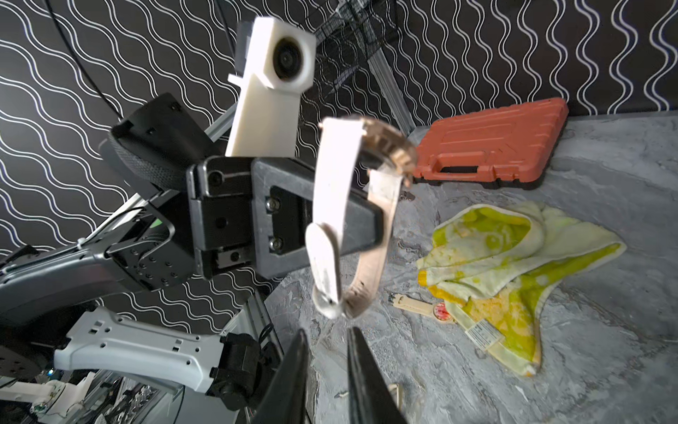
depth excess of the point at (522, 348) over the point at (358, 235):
0.190 m
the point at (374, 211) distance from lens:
0.096 m
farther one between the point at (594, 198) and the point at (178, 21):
The point at (178, 21)
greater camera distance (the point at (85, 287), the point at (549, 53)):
The point at (549, 53)
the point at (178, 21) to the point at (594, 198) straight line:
0.815 m
